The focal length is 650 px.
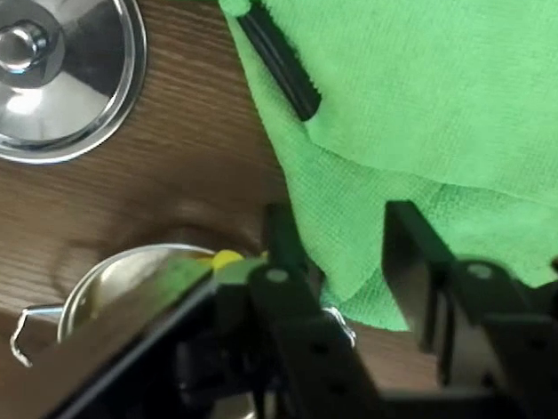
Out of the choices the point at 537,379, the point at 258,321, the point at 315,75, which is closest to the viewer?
the point at 537,379

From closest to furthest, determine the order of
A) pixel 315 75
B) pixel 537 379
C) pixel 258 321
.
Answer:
pixel 537 379
pixel 258 321
pixel 315 75

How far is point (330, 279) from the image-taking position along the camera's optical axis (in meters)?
0.31

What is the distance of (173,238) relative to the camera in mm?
324

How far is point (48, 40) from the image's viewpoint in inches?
10.75

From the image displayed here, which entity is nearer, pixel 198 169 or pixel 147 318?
pixel 147 318

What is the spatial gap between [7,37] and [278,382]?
236 millimetres

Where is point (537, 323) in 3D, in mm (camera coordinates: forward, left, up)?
(108, -41, -18)

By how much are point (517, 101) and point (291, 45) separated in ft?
0.34

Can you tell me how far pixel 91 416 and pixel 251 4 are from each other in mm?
205

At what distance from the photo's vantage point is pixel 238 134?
30.4cm

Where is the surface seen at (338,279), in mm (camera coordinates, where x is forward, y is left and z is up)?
(307, -28, -32)

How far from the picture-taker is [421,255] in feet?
0.48

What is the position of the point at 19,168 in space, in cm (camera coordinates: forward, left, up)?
(31.1, 12.7, 2.0)

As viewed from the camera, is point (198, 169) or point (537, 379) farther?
point (198, 169)

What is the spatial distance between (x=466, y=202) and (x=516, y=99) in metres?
0.05

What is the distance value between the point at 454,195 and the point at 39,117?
0.633 ft

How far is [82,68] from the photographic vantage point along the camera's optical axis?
27.9 centimetres

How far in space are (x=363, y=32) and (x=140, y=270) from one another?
0.487 feet

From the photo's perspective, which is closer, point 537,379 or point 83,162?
point 537,379

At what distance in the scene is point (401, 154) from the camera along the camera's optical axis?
293 millimetres

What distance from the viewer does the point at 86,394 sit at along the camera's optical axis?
0.322 feet

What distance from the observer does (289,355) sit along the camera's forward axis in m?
0.10
